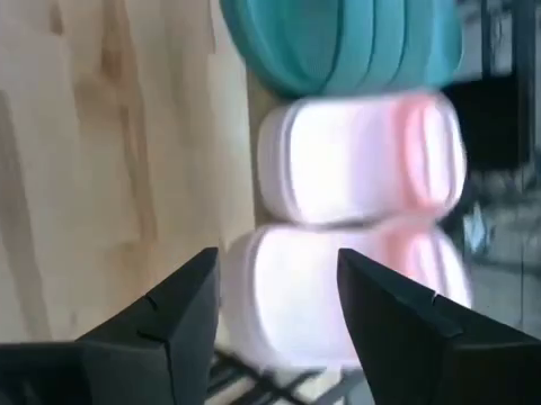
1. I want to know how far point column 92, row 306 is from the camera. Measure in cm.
approximately 29.8 centimetres
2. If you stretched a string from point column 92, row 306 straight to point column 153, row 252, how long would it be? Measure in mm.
approximately 67 millimetres
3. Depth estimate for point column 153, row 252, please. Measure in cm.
approximately 33.4 centimetres
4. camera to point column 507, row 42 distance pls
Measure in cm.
approximately 247.9 centimetres
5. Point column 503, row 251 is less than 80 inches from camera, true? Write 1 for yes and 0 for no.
0
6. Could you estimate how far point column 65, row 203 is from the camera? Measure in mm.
approximately 281 millimetres
